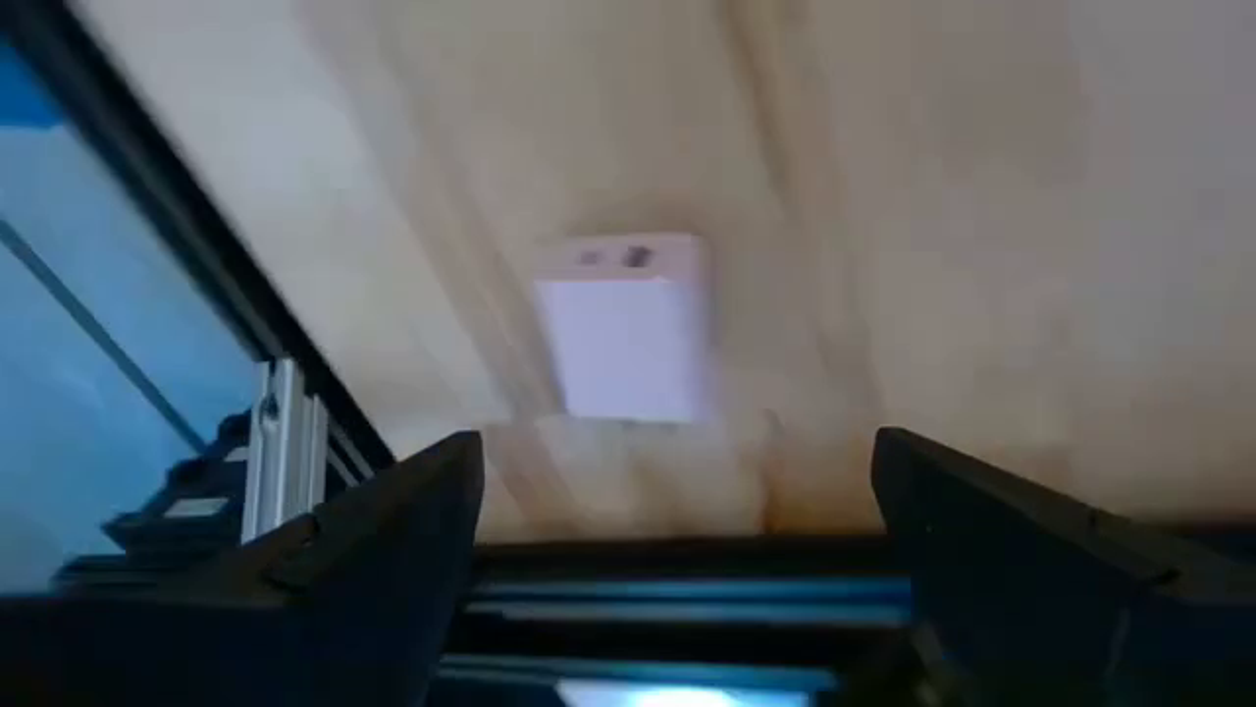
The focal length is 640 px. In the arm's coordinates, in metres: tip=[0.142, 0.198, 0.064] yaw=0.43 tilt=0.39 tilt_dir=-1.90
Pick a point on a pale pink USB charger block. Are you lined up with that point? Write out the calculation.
Pale pink USB charger block: at (621, 283)
Going straight down, the gripper lands at: (745, 250)
Gap right in the picture ≈ -0.028 m
Gap up in the picture ≈ 0.000 m
Picture right, in the arm's axes = (cos(yaw), sin(yaw)) = (cos(0.43), sin(0.43)) = (0.909, 0.417)
Picture up, in the arm's axes = (-sin(yaw), cos(yaw)) = (-0.417, 0.909)
Move = gap right × picture right + gap up × picture up = -0.028 × (0.909, 0.417) + 0.000 × (-0.417, 0.909) = (-0.025, -0.012) m
New position = tip + move = (0.142, 0.198) + (-0.025, -0.012) = (0.117, 0.186) m
Length of the move = √((-0.025)² + (-0.012)²) = 0.028 m
Lined up (within 0.02 m)? 0.028 ≥ 0.02, so no
